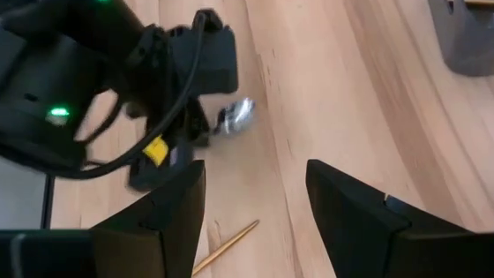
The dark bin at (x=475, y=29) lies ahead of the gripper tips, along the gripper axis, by 0.13 m.
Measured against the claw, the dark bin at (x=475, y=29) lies right.
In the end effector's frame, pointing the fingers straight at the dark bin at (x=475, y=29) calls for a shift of 0.18 m right and 0.05 m up.
